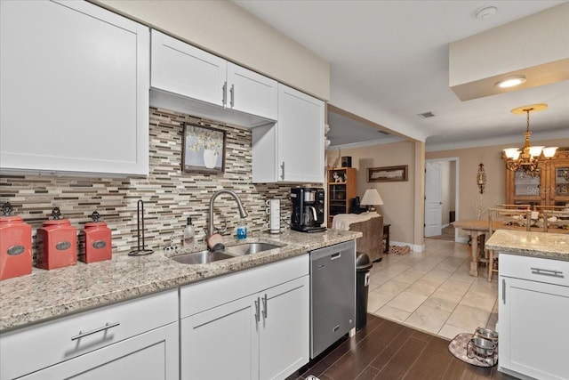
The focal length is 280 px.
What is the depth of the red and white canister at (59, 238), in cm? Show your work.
Edge pixels: (56, 206), (55, 269)
Real size ≈ 28.9 cm
Apparent size = √((56 − 55)² + (269 − 206)²) = 63 px
Distance from the camera = focal length × real size / apparent size = 280 × 28.9 / 63 = 128.4 cm
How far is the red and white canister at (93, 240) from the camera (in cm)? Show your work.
Edge pixels: (94, 210), (95, 262)
Real size ≈ 26.3 cm
Apparent size = √((95 − 94)² + (262 − 210)²) = 52 px
Distance from the camera = focal length × real size / apparent size = 280 × 26.3 / 52 = 141.6 cm
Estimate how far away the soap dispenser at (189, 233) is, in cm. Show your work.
Edge pixels: (189, 216), (189, 247)
Real size ≈ 20.2 cm
Apparent size = 247 − 216 = 31 px
Distance from the camera = focal length × real size / apparent size = 280 × 20.2 / 31 = 182.5 cm
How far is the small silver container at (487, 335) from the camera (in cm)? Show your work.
Edge pixels: (475, 330), (498, 338)
Real size ≈ 20.4 cm
Apparent size = √((498 − 475)² + (338 − 330)²) = 24 px
Distance from the camera = focal length × real size / apparent size = 280 × 20.4 / 24 = 238.0 cm
